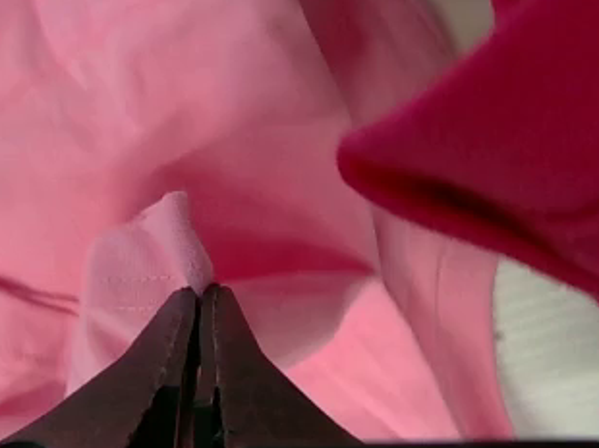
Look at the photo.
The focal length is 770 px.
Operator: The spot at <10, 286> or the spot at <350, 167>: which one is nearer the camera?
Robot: The spot at <350, 167>
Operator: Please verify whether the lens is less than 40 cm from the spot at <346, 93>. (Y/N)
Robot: Y
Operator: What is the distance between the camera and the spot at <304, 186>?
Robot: 19.5 cm
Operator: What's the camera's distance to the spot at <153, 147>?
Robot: 19.0 cm
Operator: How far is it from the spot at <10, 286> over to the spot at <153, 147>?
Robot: 6.2 cm
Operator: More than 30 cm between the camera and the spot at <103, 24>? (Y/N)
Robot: N
